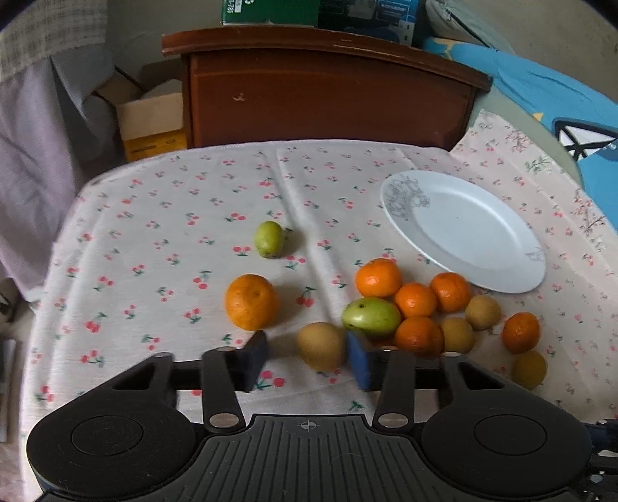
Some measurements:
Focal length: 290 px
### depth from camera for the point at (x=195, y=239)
0.234 metres

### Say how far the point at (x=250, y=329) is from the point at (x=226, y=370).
0.086 metres

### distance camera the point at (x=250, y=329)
0.171 metres

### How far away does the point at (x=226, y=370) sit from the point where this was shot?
0.085 metres

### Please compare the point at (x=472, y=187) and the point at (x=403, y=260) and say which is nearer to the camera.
the point at (x=403, y=260)

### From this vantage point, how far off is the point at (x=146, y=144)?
0.438 metres

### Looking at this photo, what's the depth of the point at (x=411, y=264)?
0.240 metres

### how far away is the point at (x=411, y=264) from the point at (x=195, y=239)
0.187 metres

